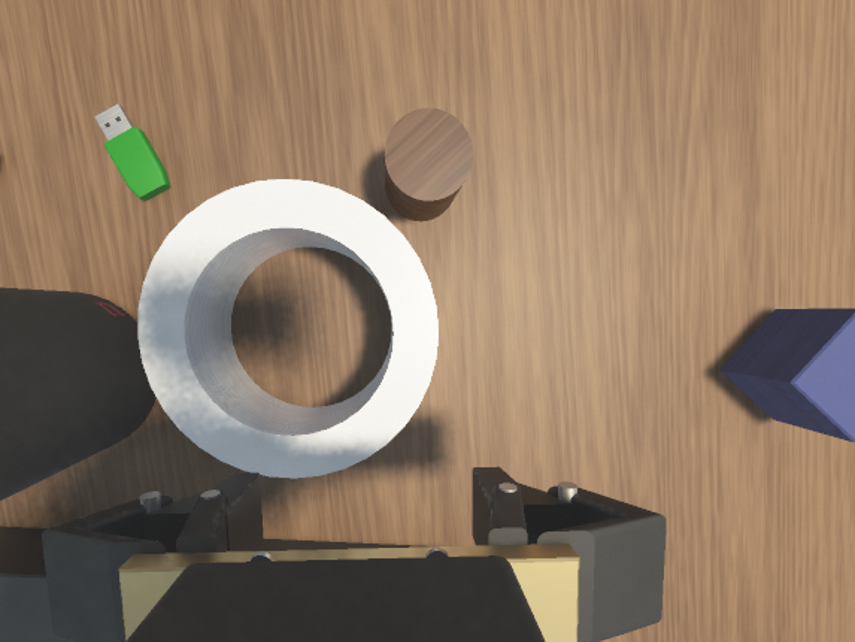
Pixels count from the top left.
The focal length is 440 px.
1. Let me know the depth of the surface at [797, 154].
0.204 meters
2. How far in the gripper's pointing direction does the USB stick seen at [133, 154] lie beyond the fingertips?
0.071 meters
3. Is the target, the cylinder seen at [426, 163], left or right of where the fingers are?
right
